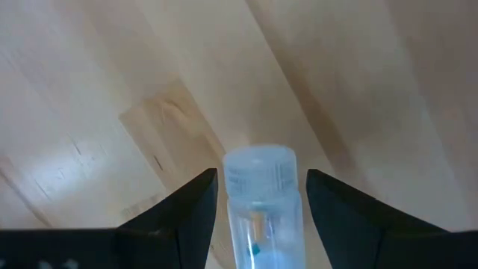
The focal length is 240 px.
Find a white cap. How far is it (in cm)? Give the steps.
Location: (259, 165)
Edge pixels: (257, 146), (264, 200)
Size in pixels = √((264 − 257)² + (200 − 146)²) = 54 px
Actual size ≈ 2.6 cm
Depth = focal length × actual size ÷ size in pixels = 240 × 2.6 ÷ 54 = 11.6 cm
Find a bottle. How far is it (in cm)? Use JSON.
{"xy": [264, 202], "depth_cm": 10.9}
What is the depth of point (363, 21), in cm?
9.5
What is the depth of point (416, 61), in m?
0.097
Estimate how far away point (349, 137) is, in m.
0.111
